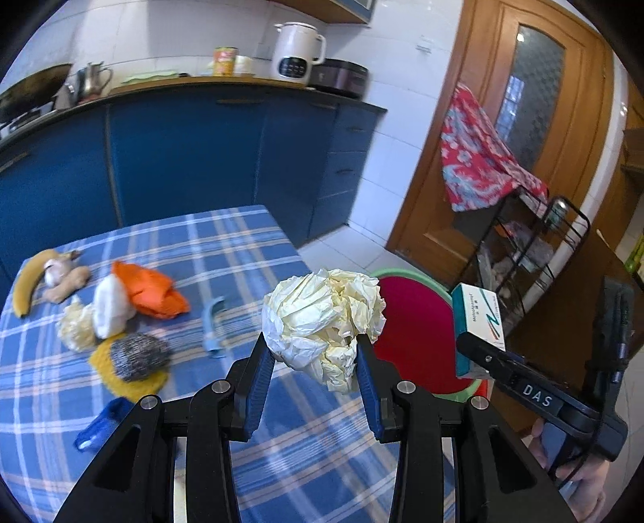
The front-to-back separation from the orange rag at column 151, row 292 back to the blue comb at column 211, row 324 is 0.035 m.
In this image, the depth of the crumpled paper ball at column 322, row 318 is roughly 0.101 m.
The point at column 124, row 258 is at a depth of 0.291 m.
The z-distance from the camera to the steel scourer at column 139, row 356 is 0.160 m.
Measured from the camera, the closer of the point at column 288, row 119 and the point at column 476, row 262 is the point at column 288, row 119.
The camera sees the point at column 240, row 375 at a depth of 0.081 m.
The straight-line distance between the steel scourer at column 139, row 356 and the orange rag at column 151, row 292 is 0.069 m.
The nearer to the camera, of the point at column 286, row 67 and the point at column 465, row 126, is the point at column 286, row 67.
